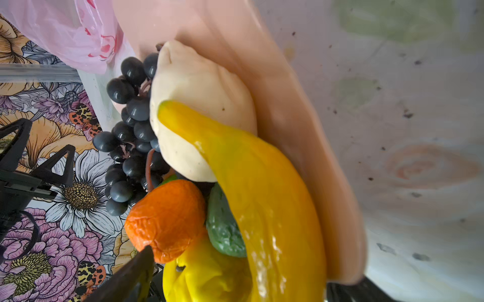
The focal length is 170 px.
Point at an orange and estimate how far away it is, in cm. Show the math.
Pixel: (165, 219)
Edge pixels: (146, 195), (189, 244)
Size in pixels = sqrt((189 - 146)**2 + (244 - 195)**2) = 65 px
True size ~ 4.0 cm
Distance from the camera = focal length * true size / size in pixels = 170 * 4.0 / 65 = 10.5 cm
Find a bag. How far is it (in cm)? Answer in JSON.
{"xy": [74, 28], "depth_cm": 28.7}
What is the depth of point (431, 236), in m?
0.09
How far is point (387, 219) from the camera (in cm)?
10.1
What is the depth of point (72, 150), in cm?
35.8
